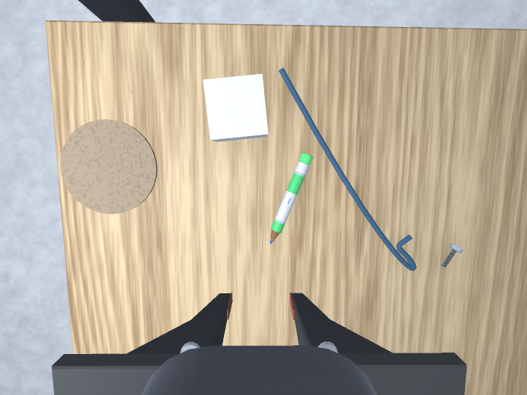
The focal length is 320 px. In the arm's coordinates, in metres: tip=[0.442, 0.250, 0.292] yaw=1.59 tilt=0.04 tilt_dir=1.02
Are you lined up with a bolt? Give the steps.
Bolt: pixel (451, 254)
Where the gripper would land: (256, 211)
Error right in the picture: about 0.217 m
Error up in the picture: about -0.049 m
Picture right, in the arm's axes = (cos(yaw), sin(yaw)) = (cos(1.59), sin(1.59)) = (-0.019, 1.000)
Picture up, in the arm's axes = (-sin(yaw), cos(yaw)) = (-1.000, -0.019)
Move = error right * picture right + error up * picture up = 0.217 * (-0.019, 1.000) + (-0.049) * (-1.000, -0.019) = (0.045, 0.218) m
New position = tip + move = (0.442, 0.250) + (0.045, 0.218) = (0.487, 0.468) m
Length of the move = sqrt(0.045^2 + 0.218^2) = 0.223 m
Lined up (within 0.02 m)? 0.223 >= 0.02, so no
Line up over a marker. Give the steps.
Marker: pixel (290, 195)
Where the gripper would land: (256, 211)
Error right in the picture: about 0.036 m
Error up in the picture: about 0.019 m
Picture right, in the arm's axes = (cos(yaw), sin(yaw)) = (cos(1.59), sin(1.59)) = (-0.019, 1.000)
Picture up, in the arm's axes = (-sin(yaw), cos(yaw)) = (-1.000, -0.019)
Move = error right * picture right + error up * picture up = 0.036 * (-0.019, 1.000) + 0.019 * (-1.000, -0.019) = (-0.020, 0.036) m
New position = tip + move = (0.442, 0.250) + (-0.020, 0.036) = (0.422, 0.286) m
Length of the move = sqrt((-0.020)^2 + 0.036^2) = 0.041 m
Lined up already (within 0.02 m)? 0.041 >= 0.02, so no
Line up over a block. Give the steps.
Block: pixel (236, 107)
Where the gripper would land: (256, 211)
Error right in the picture: about -0.018 m
Error up in the picture: about 0.104 m
Picture right, in the arm's axes = (cos(yaw), sin(yaw)) = (cos(1.59), sin(1.59)) = (-0.019, 1.000)
Picture up, in the arm's axes = (-sin(yaw), cos(yaw)) = (-1.000, -0.019)
Move = error right * picture right + error up * picture up = -0.018 * (-0.019, 1.000) + 0.104 * (-1.000, -0.019) = (-0.104, -0.020) m
New position = tip + move = (0.442, 0.250) + (-0.104, -0.020) = (0.338, 0.230) m
Length of the move = sqrt((-0.104)^2 + (-0.020)^2) = 0.106 m
Lined up already (within 0.02 m)? 0.106 >= 0.02, so no
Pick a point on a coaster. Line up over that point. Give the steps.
Coaster: pixel (108, 166)
Where the gripper would land: (256, 211)
Error right in the picture: about -0.156 m
Error up in the picture: about 0.051 m
Picture right, in the arm's axes = (cos(yaw), sin(yaw)) = (cos(1.59), sin(1.59)) = (-0.019, 1.000)
Picture up, in the arm's axes = (-sin(yaw), cos(yaw)) = (-1.000, -0.019)
Move = error right * picture right + error up * picture up = -0.156 * (-0.019, 1.000) + 0.051 * (-1.000, -0.019) = (-0.048, -0.157) m
New position = tip + move = (0.442, 0.250) + (-0.048, -0.157) = (0.394, 0.093) m
Length of the move = sqrt((-0.048)^2 + (-0.157)^2) = 0.164 m
Lined up already (within 0.02 m)? 0.164 >= 0.02, so no
